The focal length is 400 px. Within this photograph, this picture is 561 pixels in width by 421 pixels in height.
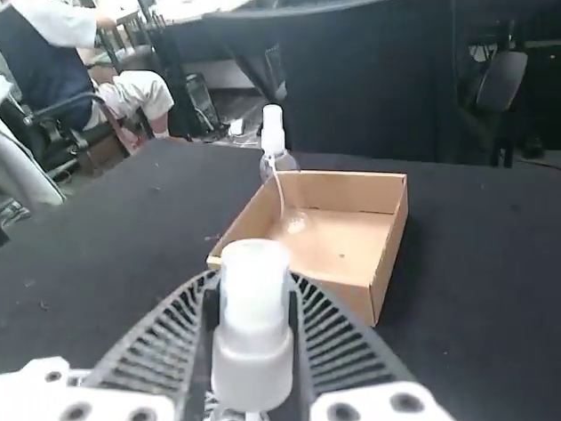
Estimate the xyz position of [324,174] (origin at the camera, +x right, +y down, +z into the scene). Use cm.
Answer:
(4.6, -3.7, 41.6)

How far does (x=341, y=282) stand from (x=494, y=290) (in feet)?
0.403

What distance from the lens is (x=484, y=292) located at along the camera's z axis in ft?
1.059

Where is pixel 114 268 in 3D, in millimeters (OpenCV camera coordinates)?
(-190, 66, 460)

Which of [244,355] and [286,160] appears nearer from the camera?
[244,355]

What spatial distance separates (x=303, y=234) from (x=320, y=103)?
0.321 m

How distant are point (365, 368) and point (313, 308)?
0.025 meters

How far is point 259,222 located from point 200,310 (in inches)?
12.27

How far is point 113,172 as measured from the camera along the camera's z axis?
25.22 inches

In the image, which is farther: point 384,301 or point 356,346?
point 384,301

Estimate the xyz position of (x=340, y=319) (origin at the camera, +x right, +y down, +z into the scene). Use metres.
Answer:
(0.015, 0.027, 0.099)

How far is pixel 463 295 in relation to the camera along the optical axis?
1.067 ft

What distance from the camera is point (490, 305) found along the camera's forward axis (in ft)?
1.028

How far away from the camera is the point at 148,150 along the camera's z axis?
66.6 centimetres

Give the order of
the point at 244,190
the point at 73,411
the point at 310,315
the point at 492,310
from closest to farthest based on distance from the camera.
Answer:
the point at 73,411 < the point at 310,315 < the point at 492,310 < the point at 244,190

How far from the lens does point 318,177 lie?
42.2cm

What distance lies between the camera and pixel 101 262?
47.5 centimetres

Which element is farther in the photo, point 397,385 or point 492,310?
point 492,310

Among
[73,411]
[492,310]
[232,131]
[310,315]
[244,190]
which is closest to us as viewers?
[73,411]

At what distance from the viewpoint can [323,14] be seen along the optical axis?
574 mm

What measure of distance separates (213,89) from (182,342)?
2.478 metres

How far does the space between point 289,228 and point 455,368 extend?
0.207 meters

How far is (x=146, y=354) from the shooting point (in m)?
0.089
